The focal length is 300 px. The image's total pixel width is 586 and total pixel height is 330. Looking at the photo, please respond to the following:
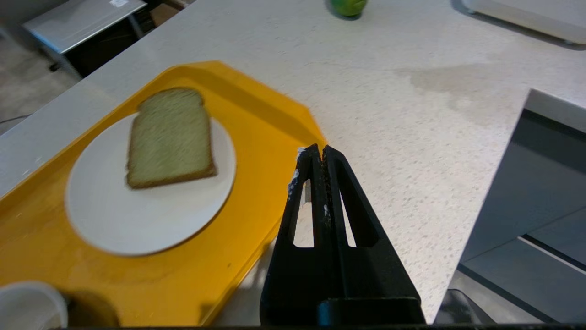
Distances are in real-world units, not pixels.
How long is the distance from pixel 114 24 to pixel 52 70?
0.631 meters

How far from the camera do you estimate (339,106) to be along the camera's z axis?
444 millimetres

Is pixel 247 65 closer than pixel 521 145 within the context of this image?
Yes

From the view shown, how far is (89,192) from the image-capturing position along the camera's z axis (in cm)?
36.0

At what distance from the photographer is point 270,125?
425mm

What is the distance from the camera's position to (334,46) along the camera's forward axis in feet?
1.681

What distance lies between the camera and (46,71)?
1.770 metres

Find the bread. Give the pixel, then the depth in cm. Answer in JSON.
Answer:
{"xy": [170, 136], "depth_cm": 38.3}

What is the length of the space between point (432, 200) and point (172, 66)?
0.431 m

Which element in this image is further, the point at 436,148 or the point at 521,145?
the point at 521,145

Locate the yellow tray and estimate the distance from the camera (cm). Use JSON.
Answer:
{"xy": [257, 114], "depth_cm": 43.2}

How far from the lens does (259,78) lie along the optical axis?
0.475 metres

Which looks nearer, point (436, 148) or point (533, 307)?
point (436, 148)

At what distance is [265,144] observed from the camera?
0.411m

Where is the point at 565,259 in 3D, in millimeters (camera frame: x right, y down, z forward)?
(690, 234, 727)

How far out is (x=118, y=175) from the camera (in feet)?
1.245

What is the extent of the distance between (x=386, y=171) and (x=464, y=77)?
9.17 inches

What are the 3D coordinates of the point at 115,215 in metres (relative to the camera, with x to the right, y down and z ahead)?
(-0.212, 0.057, 0.350)

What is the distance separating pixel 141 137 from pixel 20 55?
2239mm
